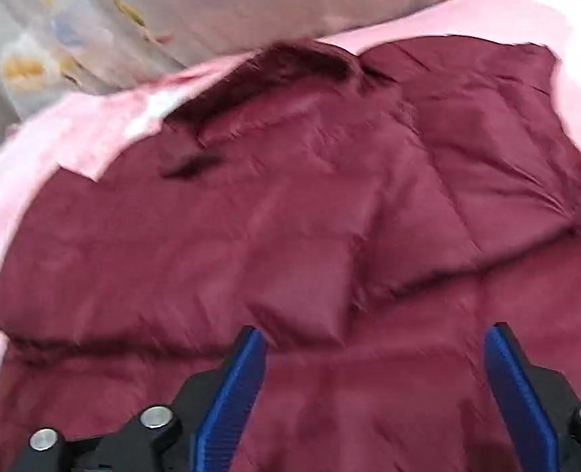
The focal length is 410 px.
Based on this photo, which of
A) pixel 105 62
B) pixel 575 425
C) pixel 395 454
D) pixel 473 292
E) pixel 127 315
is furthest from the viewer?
pixel 105 62

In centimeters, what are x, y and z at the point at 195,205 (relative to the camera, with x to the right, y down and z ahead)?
(-7.5, -2.3, 31.9)

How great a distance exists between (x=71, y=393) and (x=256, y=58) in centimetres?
34.3

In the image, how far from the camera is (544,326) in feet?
0.47

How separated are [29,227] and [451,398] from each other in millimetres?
408

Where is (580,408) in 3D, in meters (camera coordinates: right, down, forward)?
(0.057, 0.036, 0.064)

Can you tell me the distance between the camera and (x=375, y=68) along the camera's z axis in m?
0.33

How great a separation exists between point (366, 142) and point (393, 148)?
2.3 cm

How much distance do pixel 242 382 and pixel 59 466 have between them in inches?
2.08

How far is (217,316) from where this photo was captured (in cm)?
23.0

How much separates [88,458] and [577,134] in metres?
0.29

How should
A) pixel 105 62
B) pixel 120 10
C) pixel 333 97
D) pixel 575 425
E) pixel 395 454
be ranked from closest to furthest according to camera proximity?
pixel 575 425 → pixel 395 454 → pixel 333 97 → pixel 120 10 → pixel 105 62

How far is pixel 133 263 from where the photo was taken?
0.980ft

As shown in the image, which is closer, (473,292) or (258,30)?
(473,292)

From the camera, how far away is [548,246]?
0.16 meters

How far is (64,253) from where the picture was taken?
0.34 metres

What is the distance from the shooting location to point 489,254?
0.17m

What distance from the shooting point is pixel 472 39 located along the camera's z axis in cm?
29.8

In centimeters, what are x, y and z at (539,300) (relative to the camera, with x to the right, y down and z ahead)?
(10.4, 2.8, 15.1)

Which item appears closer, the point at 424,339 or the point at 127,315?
the point at 424,339

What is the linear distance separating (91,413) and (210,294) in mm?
132

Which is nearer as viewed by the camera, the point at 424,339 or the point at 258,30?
the point at 424,339

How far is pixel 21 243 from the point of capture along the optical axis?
0.36m
